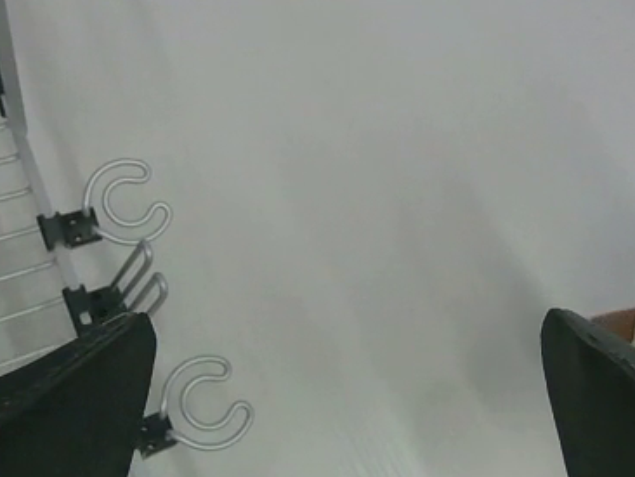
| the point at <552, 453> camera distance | 46.8 centimeters |
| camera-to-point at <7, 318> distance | 40.9 centimeters |
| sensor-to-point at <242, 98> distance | 52.3 centimeters |
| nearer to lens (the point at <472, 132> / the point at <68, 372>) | the point at <68, 372> |
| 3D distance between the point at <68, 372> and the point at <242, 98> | 43.4 centimeters |
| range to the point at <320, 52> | 56.2 centimeters |
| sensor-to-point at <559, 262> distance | 54.0 centimeters |
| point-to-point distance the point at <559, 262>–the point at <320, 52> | 26.0 centimeters |
